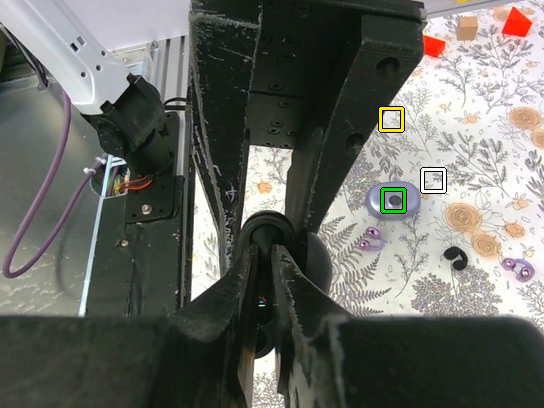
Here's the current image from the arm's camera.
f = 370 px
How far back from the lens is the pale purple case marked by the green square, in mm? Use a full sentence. The distance between the lens and the pale purple case marked by the green square is 438 mm.
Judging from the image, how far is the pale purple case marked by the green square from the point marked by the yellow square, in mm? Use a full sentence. The real-world distance between the pale purple case marked by the green square and the point marked by the yellow square is approximately 151 mm.
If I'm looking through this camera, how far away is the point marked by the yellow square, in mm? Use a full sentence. From the lens, the point marked by the yellow square is about 530 mm away.
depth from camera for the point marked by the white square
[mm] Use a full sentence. The point marked by the white square sits 470 mm from the camera.
